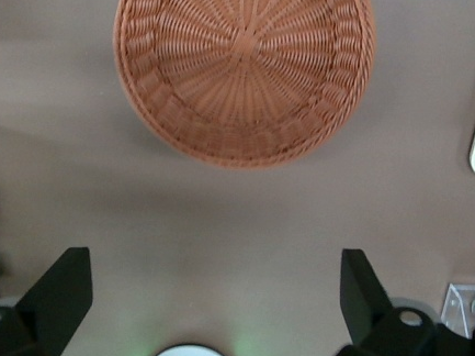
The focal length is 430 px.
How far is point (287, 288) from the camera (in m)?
0.658
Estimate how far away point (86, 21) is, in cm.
52.1
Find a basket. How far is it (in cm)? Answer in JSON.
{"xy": [244, 28], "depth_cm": 51.5}
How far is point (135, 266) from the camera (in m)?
0.641
